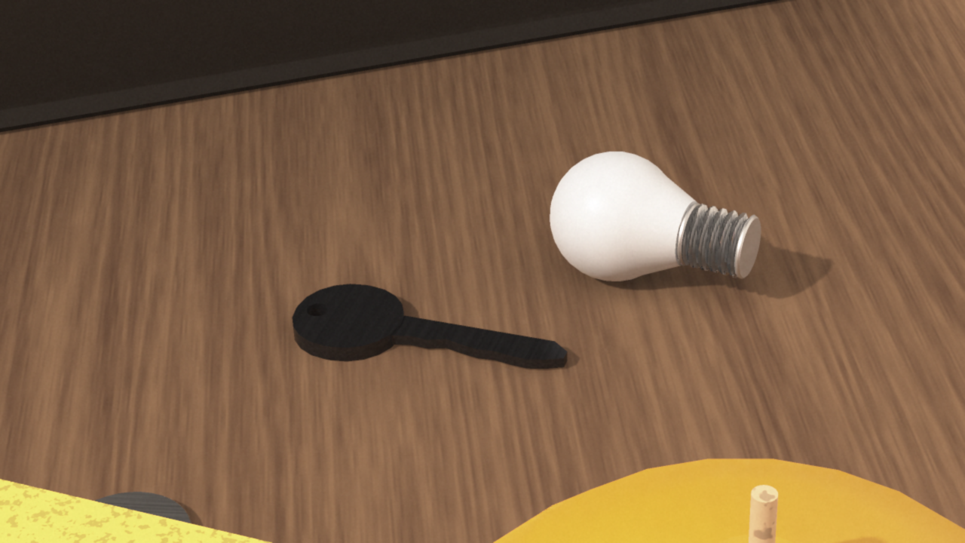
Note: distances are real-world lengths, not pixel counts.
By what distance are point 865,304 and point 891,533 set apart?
0.546 ft

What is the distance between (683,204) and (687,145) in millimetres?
56

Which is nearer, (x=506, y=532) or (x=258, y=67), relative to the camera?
(x=506, y=532)

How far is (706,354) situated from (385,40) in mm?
125

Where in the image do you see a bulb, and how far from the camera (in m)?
[644,222], 0.354 m

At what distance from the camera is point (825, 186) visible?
395 millimetres

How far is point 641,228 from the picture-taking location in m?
0.355

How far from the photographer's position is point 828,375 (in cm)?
34.3

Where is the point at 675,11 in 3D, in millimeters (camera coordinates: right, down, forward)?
(44, -59, 455)

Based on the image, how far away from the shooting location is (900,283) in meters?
0.366

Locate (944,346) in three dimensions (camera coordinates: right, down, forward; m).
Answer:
(0.081, 0.013, 0.349)

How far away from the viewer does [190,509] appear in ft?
1.048

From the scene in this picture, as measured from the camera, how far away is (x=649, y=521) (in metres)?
0.200

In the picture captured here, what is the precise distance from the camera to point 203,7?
1.358 feet

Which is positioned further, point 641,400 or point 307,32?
point 307,32

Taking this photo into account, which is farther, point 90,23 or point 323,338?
point 90,23

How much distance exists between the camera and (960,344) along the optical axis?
349mm

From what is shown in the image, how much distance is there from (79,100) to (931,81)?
183 mm
